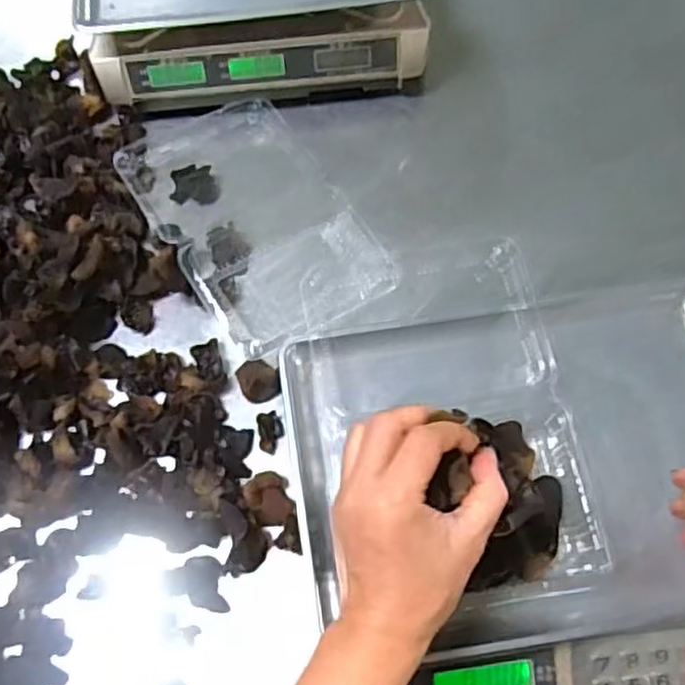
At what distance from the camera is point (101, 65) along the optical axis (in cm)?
72.2

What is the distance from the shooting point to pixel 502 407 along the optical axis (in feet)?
1.81

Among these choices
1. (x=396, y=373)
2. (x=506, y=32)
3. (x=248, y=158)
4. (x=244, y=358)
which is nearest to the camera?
(x=396, y=373)

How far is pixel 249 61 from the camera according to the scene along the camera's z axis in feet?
2.40

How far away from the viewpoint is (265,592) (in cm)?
59.7

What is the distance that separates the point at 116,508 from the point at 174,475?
0.06 m

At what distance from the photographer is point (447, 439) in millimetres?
413

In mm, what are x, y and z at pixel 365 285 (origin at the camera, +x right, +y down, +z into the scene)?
(22, -53, 691)

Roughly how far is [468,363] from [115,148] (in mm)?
418

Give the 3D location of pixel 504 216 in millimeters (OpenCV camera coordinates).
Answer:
(160, -124, 726)

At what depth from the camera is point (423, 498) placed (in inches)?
15.70

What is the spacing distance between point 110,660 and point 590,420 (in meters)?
0.43

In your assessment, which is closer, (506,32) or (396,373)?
(396,373)

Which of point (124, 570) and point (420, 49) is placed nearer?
point (124, 570)

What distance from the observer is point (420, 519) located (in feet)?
1.29

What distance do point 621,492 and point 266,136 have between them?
49.0 centimetres

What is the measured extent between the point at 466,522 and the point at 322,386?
0.17 metres

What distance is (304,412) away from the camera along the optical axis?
0.54 m

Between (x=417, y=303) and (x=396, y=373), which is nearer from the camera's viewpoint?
(x=396, y=373)

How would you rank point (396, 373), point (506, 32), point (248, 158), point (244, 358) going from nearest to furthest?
1. point (396, 373)
2. point (244, 358)
3. point (248, 158)
4. point (506, 32)

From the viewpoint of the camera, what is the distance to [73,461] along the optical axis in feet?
2.02

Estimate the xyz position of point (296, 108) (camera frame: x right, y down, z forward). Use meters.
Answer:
(-0.049, -0.250, 0.787)

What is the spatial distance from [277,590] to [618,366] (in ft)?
1.08
